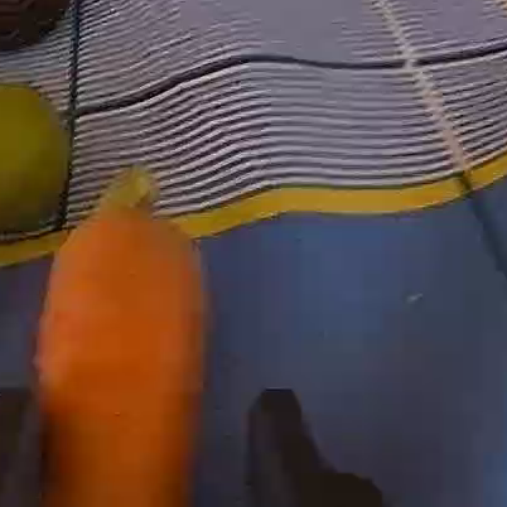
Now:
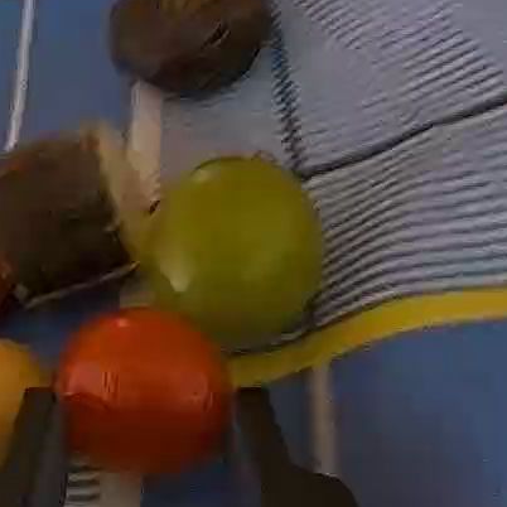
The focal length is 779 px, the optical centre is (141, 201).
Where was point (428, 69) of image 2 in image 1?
[195, 38]
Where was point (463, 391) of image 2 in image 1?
hidden
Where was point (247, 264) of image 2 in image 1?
[3, 161]
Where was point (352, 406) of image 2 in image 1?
hidden
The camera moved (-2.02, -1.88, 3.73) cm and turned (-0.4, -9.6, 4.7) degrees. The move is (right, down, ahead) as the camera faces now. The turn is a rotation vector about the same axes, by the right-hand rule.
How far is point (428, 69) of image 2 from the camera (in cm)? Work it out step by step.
Same point in image 1: (195, 38)
Lens distortion: too large to triangulate
Depth ≈ 17.1 cm
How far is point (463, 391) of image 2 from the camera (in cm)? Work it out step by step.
Same point in image 1: hidden, so can't triangulate
Depth ≈ 11.9 cm
